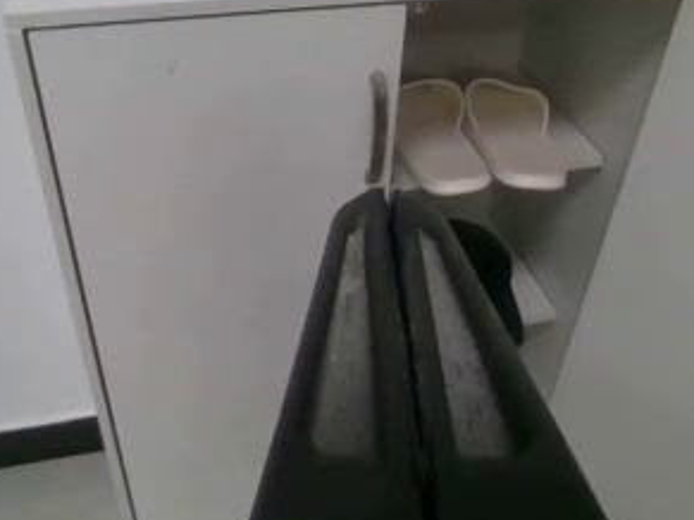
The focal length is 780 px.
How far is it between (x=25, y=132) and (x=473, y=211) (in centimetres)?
51.7

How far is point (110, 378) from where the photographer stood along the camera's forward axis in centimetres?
60.8

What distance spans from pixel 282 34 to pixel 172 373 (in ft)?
0.97

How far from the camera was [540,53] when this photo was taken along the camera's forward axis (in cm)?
80.6

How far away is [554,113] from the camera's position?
0.78 m

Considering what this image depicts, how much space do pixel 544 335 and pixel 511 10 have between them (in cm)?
35.0

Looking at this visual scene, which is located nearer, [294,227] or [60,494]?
[294,227]

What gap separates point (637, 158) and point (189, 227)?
0.37 m

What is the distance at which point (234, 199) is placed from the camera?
21.24 inches

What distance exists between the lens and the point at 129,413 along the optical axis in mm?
642

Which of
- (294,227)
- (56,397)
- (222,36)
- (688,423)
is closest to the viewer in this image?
(222,36)

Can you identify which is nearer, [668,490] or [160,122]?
[160,122]

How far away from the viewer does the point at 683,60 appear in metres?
0.58

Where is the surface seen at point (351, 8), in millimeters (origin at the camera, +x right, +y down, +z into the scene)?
(2, -154, 474)

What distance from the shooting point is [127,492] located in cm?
70.5

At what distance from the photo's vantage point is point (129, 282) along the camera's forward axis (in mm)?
554

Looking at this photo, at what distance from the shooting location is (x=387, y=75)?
51.1 centimetres

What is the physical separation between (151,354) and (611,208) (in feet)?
1.38

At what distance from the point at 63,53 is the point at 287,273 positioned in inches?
9.32

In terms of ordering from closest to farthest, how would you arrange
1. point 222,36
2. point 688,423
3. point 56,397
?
point 222,36 < point 688,423 < point 56,397

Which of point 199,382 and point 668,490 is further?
point 668,490

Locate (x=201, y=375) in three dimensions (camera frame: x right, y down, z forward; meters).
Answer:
(-0.121, 0.095, 0.642)

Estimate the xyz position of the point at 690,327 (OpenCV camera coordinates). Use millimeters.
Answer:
(297, 59, 685)
